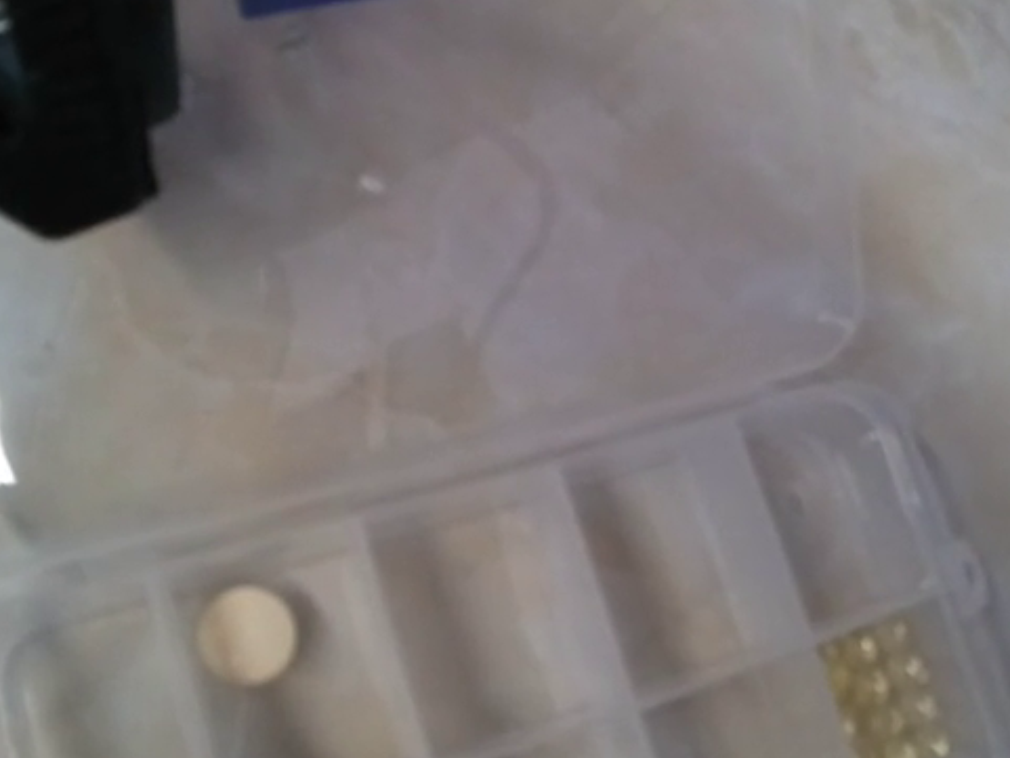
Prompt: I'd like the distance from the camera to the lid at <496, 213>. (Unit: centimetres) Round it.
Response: 17 centimetres

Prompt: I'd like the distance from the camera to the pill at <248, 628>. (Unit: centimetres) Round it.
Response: 14 centimetres

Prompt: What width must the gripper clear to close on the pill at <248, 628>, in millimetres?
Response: 13 millimetres

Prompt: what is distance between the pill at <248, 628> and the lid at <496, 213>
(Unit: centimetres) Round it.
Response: 7 centimetres

